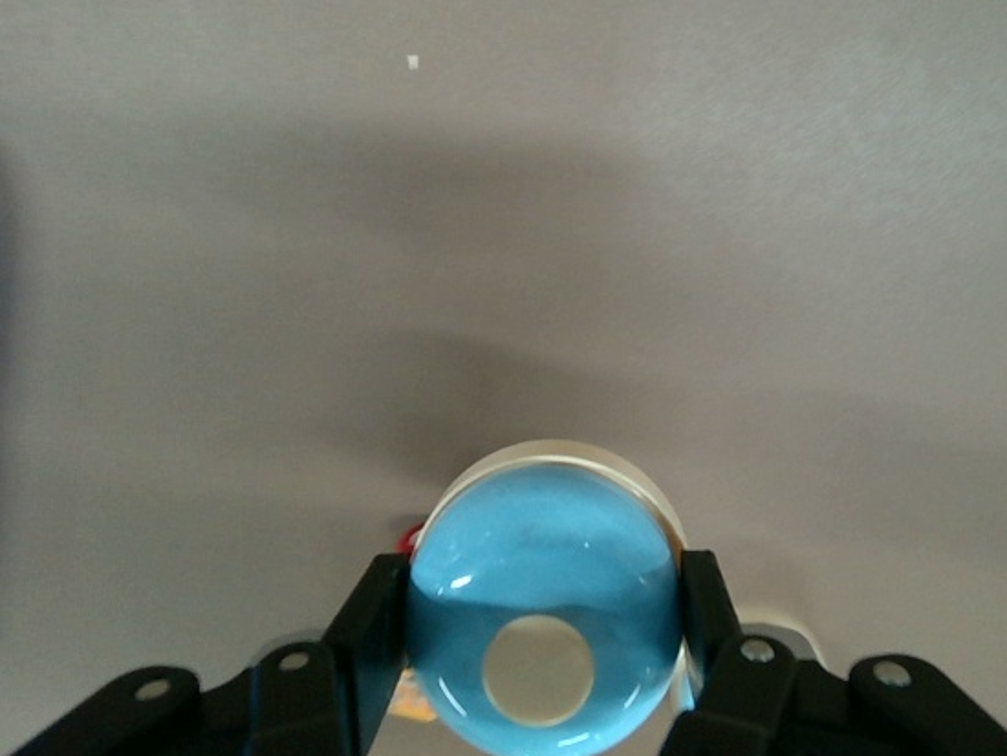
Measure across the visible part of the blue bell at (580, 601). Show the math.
Physical span: about 5.3 cm
Endpoints: (409, 601), (678, 601)
Span in pixels = 678 - 409 = 269 px
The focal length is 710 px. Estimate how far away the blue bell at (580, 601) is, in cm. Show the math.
Distance = focal length * physical span / span in pixels = 710 * 5.3 / 269 = 14.0 cm
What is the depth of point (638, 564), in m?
0.14
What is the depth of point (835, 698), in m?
0.11
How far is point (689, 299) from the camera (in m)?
0.27
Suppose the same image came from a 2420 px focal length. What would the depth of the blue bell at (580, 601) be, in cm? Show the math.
Distance = focal length * physical span / span in pixels = 2420 * 5.3 / 269 = 47.7 cm
